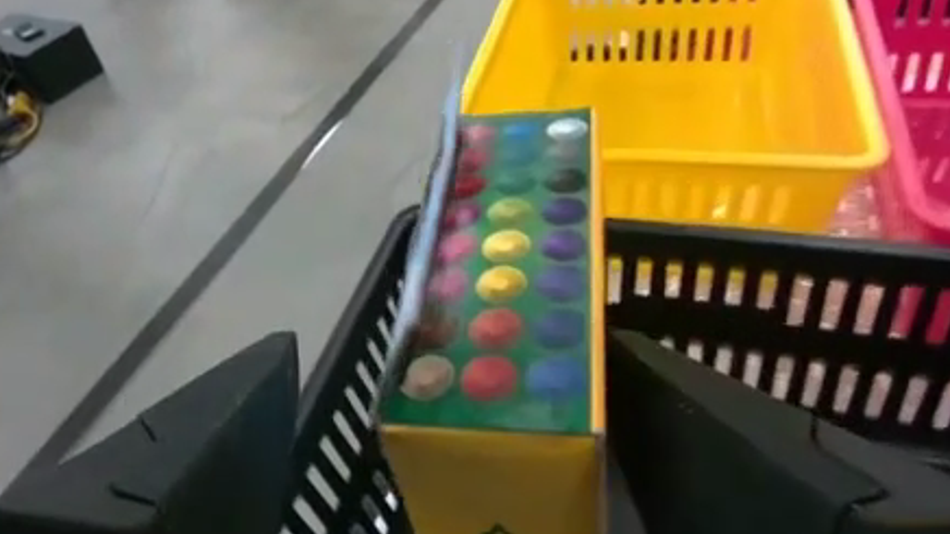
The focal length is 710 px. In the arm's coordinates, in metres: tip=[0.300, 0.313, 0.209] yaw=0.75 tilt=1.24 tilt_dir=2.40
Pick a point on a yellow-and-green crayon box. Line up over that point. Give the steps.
Yellow-and-green crayon box: at (506, 271)
Spot straight below the gripper: (457, 356)
Gap right in the image: about 0.010 m
Gap up in the image: about 0.010 m
Image right, in the arm's axes = (cos(yaw), sin(yaw)) = (cos(0.75), sin(0.75)) = (0.732, 0.682)
Image up, in the arm's axes = (-sin(yaw), cos(yaw)) = (-0.682, 0.732)
Move = gap right * image right + gap up * image up = 0.010 * (0.732, 0.682) + 0.010 * (-0.682, 0.732) = (0.000, 0.014) m
New position = tip + move = (0.300, 0.313) + (0.000, 0.014) = (0.300, 0.327) m
Distance to move = sqrt(0.000^2 + 0.014^2) = 0.014 m
Lined up to begin with (within 0.02 m)? 0.014 < 0.02, so yes
